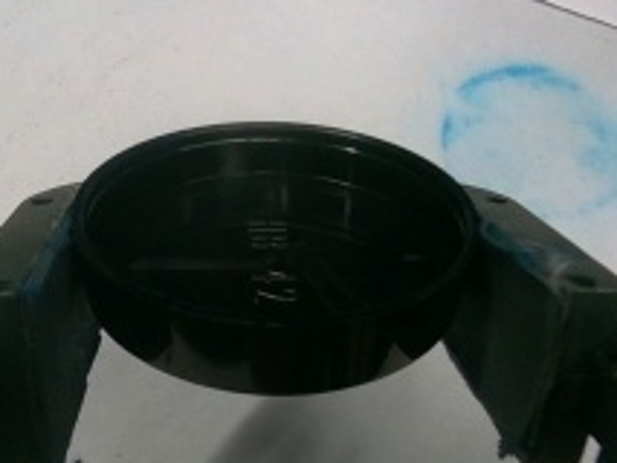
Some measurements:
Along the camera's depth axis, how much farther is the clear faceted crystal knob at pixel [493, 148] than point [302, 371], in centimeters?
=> Not in frame
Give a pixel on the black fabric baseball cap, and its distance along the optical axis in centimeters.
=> No black fabric baseball cap in view
Compute the norm of the vector from point [493, 209] to point [366, 18]. [centimeters]
=> 11.0 centimeters
Where in the image can you see a round black cap?
=> [276, 258]
